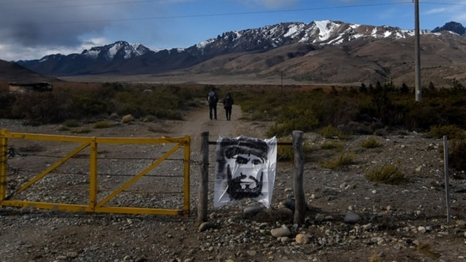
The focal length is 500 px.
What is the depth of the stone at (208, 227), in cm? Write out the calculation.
Edges: (198, 229), (215, 224)
Real size ≈ 26.1 cm
Apparent size = sqrt((215 - 198)^2 + (229 - 224)^2) = 18 px
Depth = focal length * real size / apparent size = 500 * 26.1 / 18 = 725.0 cm
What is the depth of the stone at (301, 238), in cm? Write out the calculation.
Edges: (295, 238), (309, 238)
Real size ≈ 18.8 cm
Apparent size = 309 - 295 = 14 px
Depth = focal length * real size / apparent size = 500 * 18.8 / 14 = 671.4 cm
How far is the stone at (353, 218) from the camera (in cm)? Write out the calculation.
Edges: (343, 218), (360, 218)
Real size ≈ 24.9 cm
Apparent size = 360 - 343 = 17 px
Depth = focal length * real size / apparent size = 500 * 24.9 / 17 = 732.4 cm
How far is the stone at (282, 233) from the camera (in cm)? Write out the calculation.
Edges: (270, 233), (290, 231)
Real size ≈ 28.1 cm
Apparent size = sqrt((290 - 270)^2 + (233 - 231)^2) = 20 px
Depth = focal length * real size / apparent size = 500 * 28.1 / 20 = 702.5 cm
